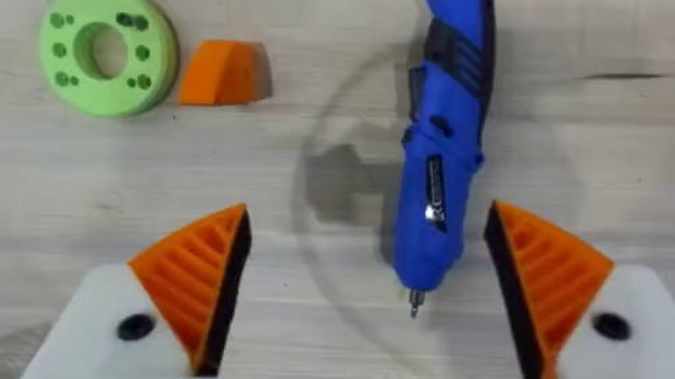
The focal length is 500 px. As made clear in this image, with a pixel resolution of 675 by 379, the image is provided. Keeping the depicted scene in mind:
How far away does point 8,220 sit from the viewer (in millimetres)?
396

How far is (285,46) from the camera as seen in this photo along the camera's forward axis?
0.351 metres

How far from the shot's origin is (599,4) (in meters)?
0.327

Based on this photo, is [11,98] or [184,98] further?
[11,98]

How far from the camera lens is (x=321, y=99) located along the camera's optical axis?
356 millimetres

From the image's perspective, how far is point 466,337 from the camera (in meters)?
0.380

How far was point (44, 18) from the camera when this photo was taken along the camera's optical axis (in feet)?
1.125

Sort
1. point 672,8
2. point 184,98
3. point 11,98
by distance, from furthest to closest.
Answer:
point 11,98, point 672,8, point 184,98

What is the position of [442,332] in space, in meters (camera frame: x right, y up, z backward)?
(0.081, -0.111, -0.381)

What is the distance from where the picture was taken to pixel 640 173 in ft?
1.131

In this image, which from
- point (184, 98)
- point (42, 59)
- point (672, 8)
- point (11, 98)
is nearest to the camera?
point (184, 98)

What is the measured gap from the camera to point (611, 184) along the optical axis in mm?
348

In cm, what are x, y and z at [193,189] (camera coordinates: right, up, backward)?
(-10.7, 0.0, -37.7)

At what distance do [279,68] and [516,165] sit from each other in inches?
7.20

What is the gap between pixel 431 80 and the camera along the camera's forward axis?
31.3cm

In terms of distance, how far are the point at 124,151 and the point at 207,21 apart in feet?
0.375

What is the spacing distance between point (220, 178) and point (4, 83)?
0.561 feet

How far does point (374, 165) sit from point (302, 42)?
100 mm

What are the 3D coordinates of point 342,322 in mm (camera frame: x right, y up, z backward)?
(4, -104, -387)

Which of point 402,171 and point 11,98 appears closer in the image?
point 402,171

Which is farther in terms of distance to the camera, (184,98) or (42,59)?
(42,59)

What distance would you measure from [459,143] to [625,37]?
0.140 m

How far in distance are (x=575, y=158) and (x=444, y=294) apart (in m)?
0.138
